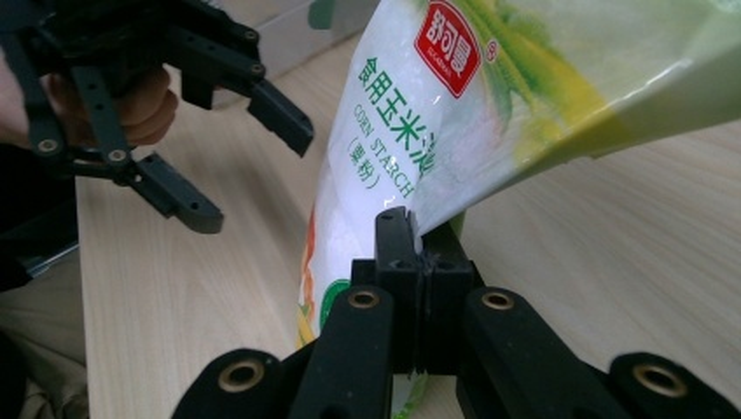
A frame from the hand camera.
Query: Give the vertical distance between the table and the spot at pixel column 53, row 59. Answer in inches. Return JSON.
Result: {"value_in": 5.1}
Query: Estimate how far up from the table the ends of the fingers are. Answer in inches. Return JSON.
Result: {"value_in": 3.7}
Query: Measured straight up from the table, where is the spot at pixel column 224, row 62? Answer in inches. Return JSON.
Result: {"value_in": 3.9}
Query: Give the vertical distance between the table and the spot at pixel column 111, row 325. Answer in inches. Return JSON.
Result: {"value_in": 0.0}
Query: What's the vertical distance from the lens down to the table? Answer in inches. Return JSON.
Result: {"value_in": 7.4}
